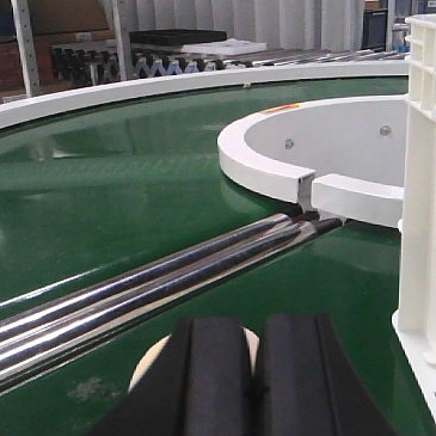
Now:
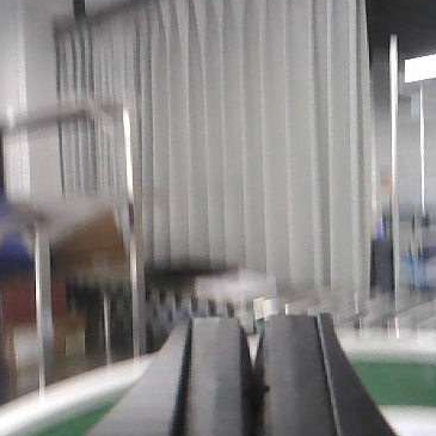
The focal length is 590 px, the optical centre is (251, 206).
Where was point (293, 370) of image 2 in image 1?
on the gripper
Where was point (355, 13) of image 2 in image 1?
out of view
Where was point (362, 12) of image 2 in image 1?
out of view
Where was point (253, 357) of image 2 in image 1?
on the gripper
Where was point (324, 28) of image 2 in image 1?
out of view
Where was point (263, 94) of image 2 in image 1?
out of view
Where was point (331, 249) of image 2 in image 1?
[324, 4]
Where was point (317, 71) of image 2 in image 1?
out of view
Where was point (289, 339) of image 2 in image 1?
on the gripper
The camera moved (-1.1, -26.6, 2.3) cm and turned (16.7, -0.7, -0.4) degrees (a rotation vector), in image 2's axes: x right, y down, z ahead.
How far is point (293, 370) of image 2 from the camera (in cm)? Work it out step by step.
In image 1: it moves with the camera, so can't triangulate
Estimated depth ≈ 9.1 cm
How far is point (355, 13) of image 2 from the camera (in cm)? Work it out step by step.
In image 1: out of view, so can't triangulate
Estimated depth ≈ 235.1 cm
